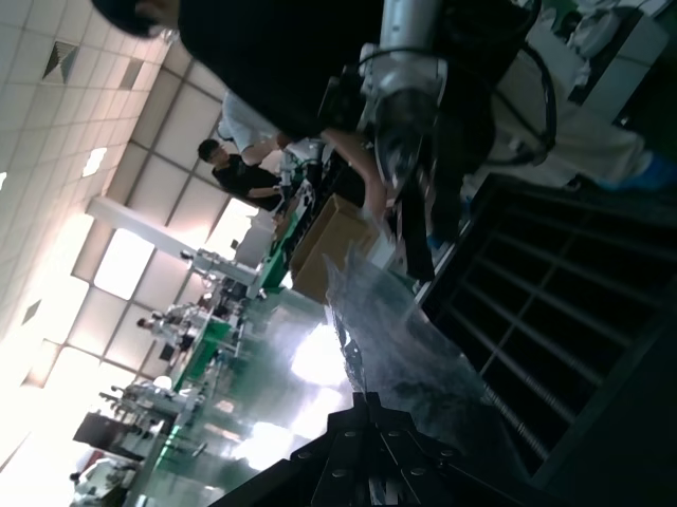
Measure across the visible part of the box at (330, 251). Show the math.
Physical size ≈ 32.9 cm
Opposite edges: (303, 294), (359, 209)
Size in pixels = √((359 - 303)² + (294 - 209)²) = 102 px
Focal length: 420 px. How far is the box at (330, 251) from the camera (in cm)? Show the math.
Distance = focal length · physical size / size in pixels = 420 · 32.9 / 102 = 135.5 cm
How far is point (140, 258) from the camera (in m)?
7.136
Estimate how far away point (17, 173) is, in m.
4.584
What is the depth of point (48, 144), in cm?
485.7
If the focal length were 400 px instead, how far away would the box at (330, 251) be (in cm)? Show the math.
Distance = focal length · physical size / size in pixels = 400 · 32.9 / 102 = 129.0 cm
